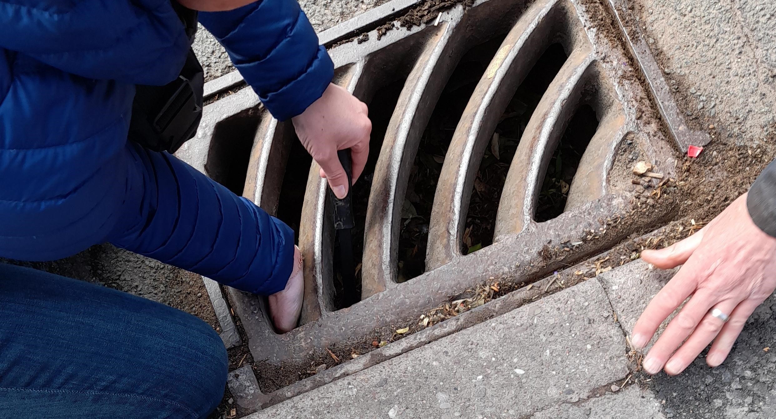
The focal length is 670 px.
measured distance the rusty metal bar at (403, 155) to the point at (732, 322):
39.1 centimeters
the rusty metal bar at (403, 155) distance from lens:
80.8 centimeters
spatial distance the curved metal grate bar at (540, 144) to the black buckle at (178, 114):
39.5 centimeters
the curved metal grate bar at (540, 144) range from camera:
76.5 centimeters
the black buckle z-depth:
61.7 centimeters
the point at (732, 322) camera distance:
62.7 centimeters
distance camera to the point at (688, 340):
63.4 centimeters
